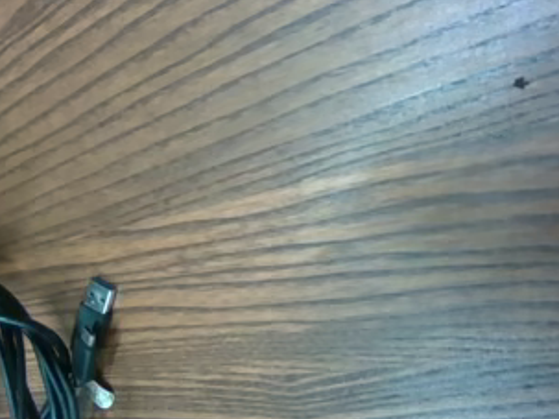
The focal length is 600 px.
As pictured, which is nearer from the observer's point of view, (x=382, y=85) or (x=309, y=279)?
(x=382, y=85)

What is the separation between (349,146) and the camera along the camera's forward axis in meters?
0.208

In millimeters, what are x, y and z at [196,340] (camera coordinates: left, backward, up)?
(36, -250, -56)

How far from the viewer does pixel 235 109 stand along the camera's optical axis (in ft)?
0.724

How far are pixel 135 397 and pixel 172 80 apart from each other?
0.146 metres

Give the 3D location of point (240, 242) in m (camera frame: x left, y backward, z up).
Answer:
(0.016, -0.232, -0.013)

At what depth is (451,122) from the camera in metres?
0.195

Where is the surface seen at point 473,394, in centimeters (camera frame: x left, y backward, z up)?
(-6.6, -21.1, -6.3)

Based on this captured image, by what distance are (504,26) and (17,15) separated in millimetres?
190

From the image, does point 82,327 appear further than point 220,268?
Yes

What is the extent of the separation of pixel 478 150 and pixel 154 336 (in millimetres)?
152

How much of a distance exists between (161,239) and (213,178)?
0.121ft

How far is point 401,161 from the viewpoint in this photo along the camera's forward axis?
7.99 inches

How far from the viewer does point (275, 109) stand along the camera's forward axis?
0.215 meters

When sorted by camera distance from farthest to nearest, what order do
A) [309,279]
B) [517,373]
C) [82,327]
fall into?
[82,327] → [309,279] → [517,373]

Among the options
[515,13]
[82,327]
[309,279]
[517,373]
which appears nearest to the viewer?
[515,13]

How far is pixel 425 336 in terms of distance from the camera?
0.697 feet

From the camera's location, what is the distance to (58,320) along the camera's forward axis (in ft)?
0.915

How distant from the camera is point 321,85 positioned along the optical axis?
20.7 cm

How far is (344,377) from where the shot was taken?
0.228m

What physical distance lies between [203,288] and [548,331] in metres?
0.124

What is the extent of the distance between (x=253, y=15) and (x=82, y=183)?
0.104 m

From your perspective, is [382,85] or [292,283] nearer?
[382,85]
